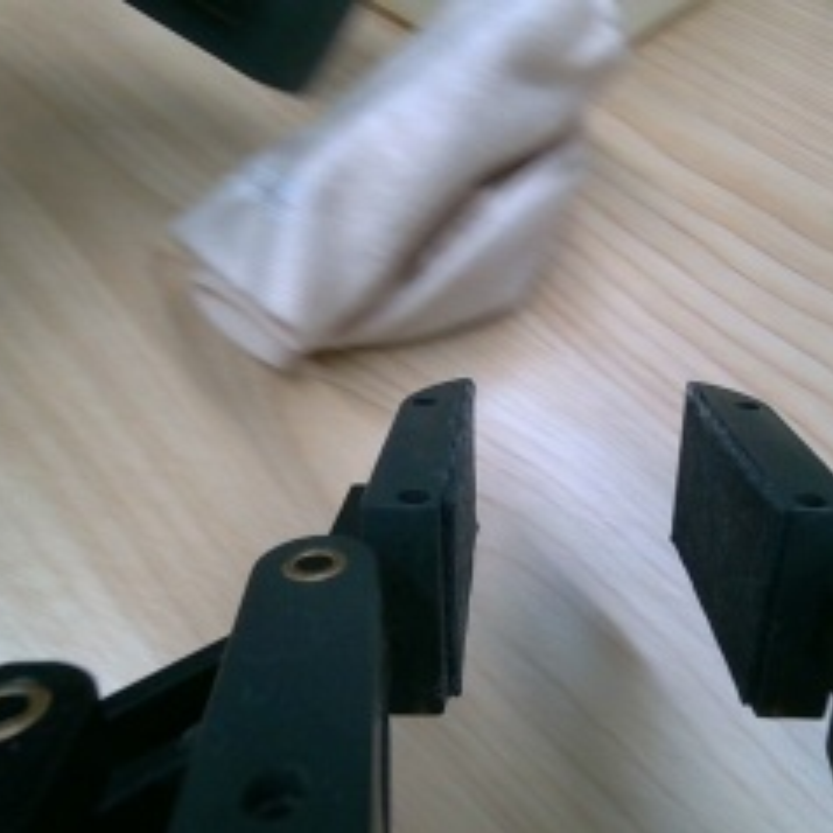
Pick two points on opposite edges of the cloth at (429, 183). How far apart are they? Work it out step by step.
Actual size ≈ 5.2 cm
Edge pixels: (350, 86), (523, 297)
Apparent size = sqrt((523 - 350)^2 + (297 - 86)^2) = 273 px
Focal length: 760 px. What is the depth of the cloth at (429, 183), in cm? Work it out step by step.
Depth = focal length * actual size / apparent size = 760 * 5.2 / 273 = 14.5 cm
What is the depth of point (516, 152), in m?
0.14
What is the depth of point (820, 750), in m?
0.11
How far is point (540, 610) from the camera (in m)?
0.12
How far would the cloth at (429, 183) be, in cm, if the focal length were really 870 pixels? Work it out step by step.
Depth = focal length * actual size / apparent size = 870 * 5.2 / 273 = 16.6 cm
